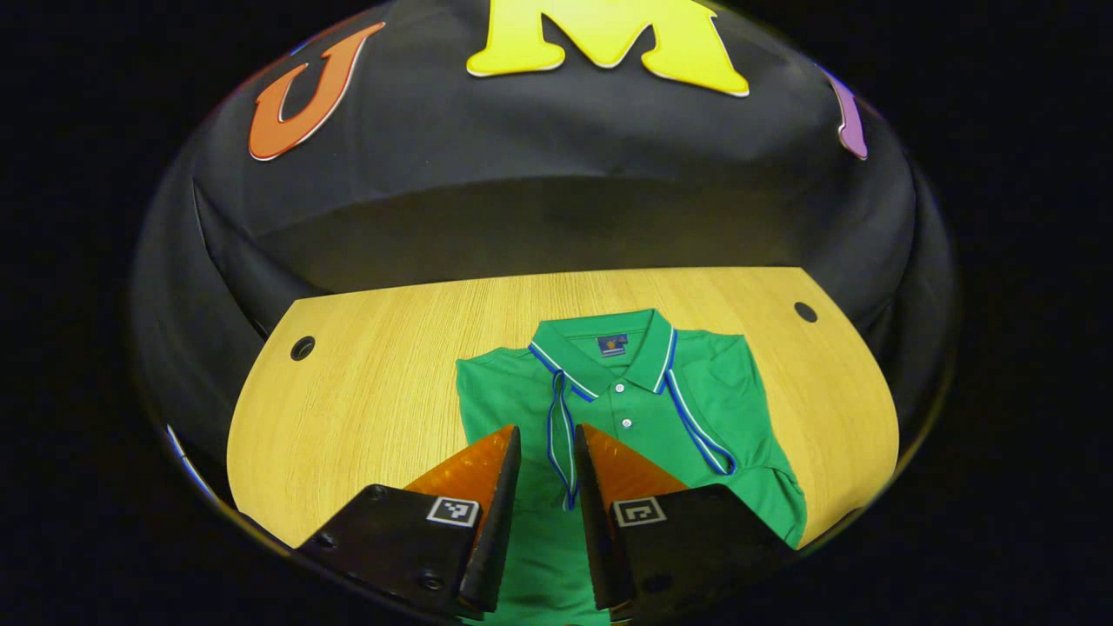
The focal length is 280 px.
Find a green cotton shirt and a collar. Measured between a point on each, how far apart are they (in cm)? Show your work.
Green cotton shirt: pixel (616, 372), depth ≈ 27.3 cm
Collar: pixel (554, 350), depth ≈ 29.6 cm
Difference across the image ≈ 6.7 cm
Depth difference = 29.6 - 27.3 = 2.3 cm
Straight-line distance = √(difference across the image² + depth difference²) = √(6.7² + 2.3²) = 7.1 cm
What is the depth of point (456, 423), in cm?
23.7
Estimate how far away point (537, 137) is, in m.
0.243
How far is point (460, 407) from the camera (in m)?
0.247
